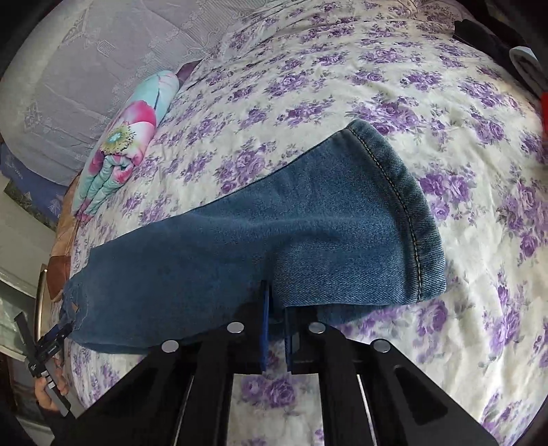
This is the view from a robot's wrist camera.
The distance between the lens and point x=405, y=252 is 9.6 centimetres.
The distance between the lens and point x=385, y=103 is 16.3 centimetres.
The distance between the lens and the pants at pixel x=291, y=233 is 12.3 centimetres.
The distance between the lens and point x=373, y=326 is 10.2 centimetres.
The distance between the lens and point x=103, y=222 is 38.6 centimetres.
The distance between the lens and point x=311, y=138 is 18.1 centimetres.
